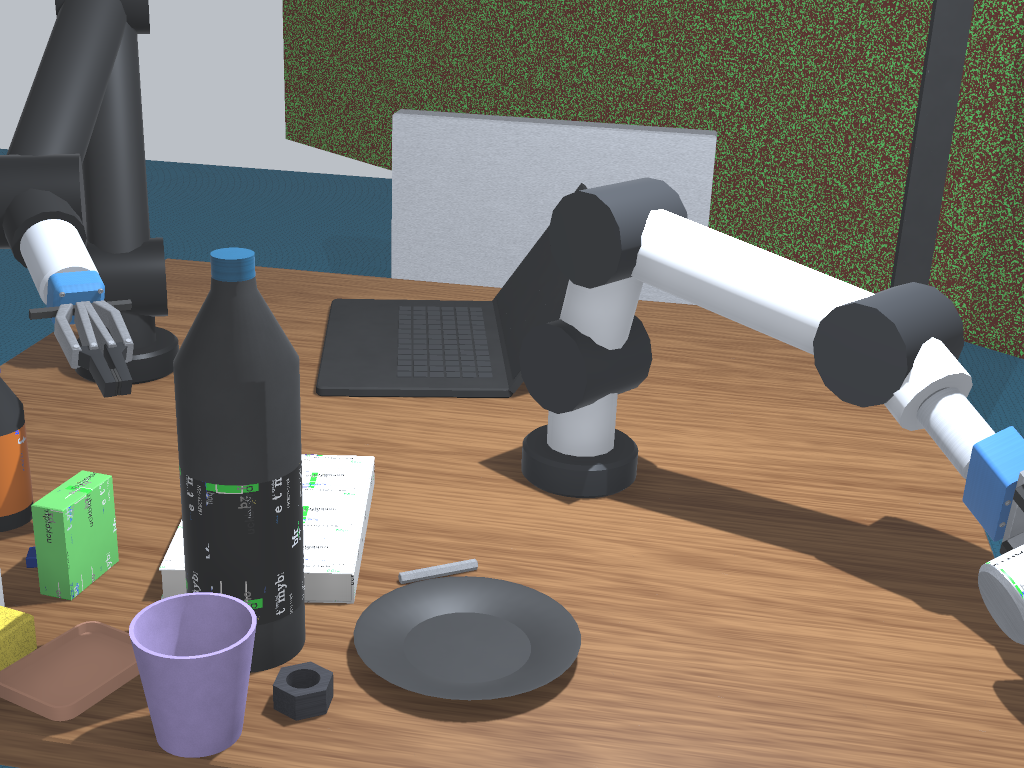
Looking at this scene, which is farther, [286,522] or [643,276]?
[643,276]

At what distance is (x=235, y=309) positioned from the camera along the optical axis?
2.934ft

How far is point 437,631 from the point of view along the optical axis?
1.029 meters

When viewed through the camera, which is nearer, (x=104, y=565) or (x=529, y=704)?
(x=529, y=704)

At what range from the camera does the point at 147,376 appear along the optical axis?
1499mm

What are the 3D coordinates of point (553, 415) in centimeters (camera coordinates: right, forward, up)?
(4.1, 127.8, -3.1)

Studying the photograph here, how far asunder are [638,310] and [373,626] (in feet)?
2.981

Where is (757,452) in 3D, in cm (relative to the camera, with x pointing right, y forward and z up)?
(26.1, 138.7, -7.3)

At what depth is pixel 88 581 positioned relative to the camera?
3.536ft

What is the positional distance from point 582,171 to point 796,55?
5.170 feet

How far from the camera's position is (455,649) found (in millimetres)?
1006

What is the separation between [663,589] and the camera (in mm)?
1112

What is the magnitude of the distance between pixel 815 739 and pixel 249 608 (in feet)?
1.338

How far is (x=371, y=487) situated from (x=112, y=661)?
1.088ft

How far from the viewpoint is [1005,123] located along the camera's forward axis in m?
3.623

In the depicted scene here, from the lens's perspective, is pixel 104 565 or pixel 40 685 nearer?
pixel 40 685

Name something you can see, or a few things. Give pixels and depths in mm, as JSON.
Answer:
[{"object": "laptop", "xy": [441, 338], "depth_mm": 1650}, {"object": "cup", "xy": [199, 685], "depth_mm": 849}]

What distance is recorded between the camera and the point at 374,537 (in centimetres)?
117.8
